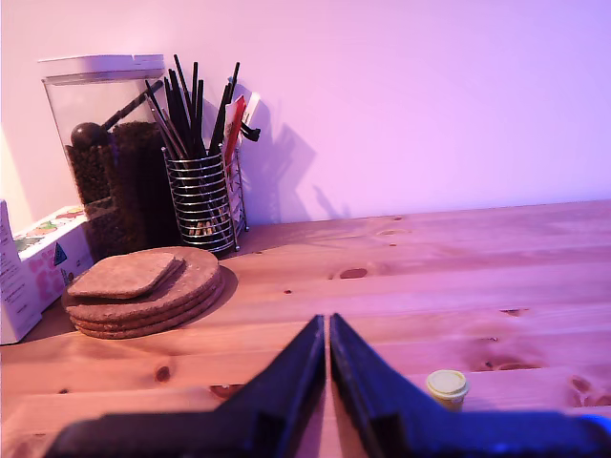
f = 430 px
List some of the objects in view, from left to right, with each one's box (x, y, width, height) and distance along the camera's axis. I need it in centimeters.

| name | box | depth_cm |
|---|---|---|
| white cardboard box | [0, 199, 94, 145] | 49.8 |
| round cork trivet | [62, 247, 158, 76] | 50.2 |
| round cork trivet | [70, 275, 152, 57] | 44.3 |
| black coffee scoop | [71, 80, 92, 71] | 52.2 |
| round cork trivet | [75, 281, 149, 59] | 47.0 |
| metal wire utensil holder | [162, 147, 87, 106] | 57.9 |
| black chopstick | [162, 109, 28, 51] | 55.6 |
| black chopstick | [168, 69, 27, 89] | 54.3 |
| black chopstick | [174, 54, 22, 69] | 54.3 |
| black chopstick | [195, 80, 11, 77] | 55.9 |
| black chopstick | [210, 84, 21, 69] | 56.9 |
| red packet | [223, 95, 23, 82] | 57.0 |

